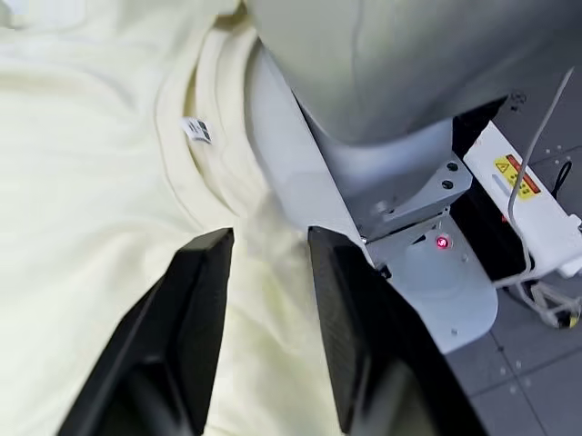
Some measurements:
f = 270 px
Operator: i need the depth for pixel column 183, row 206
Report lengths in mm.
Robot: Somewhere near 155 mm.
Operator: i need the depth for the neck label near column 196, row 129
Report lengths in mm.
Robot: Somewhere near 163 mm.
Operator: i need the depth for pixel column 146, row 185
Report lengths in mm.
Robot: Somewhere near 163 mm.
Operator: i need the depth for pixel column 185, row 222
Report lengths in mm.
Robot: Somewhere near 153 mm.
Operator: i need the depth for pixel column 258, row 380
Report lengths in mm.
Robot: Somewhere near 113 mm.
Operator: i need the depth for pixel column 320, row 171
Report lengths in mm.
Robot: Somewhere near 151 mm.
